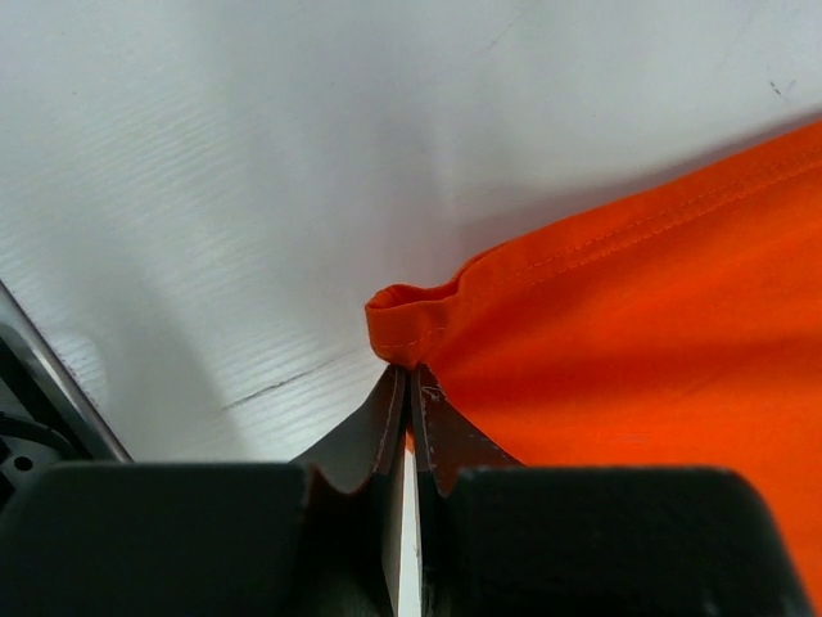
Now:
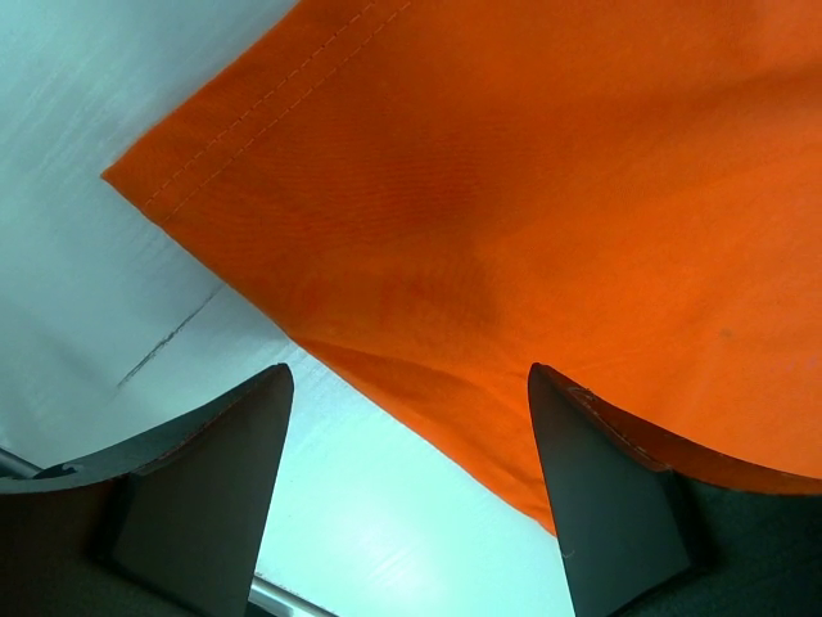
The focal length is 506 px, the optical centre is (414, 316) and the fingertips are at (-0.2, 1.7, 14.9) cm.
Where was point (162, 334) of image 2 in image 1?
[274, 382]
